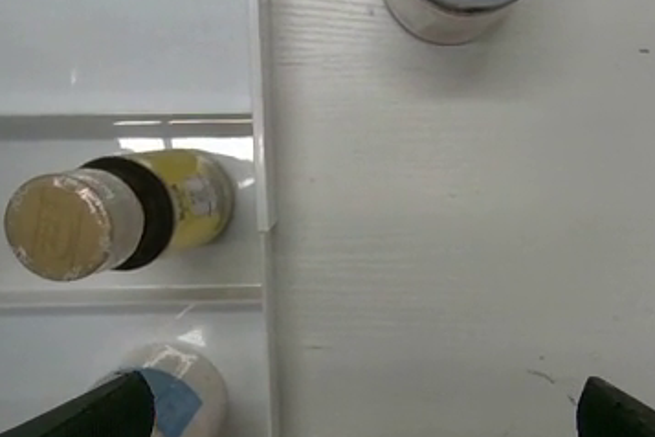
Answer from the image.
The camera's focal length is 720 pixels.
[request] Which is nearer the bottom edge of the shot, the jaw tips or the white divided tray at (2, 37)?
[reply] the jaw tips
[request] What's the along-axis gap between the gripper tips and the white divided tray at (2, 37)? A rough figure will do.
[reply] 210 millimeters
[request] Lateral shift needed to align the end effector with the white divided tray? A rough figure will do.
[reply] 168 millimeters left
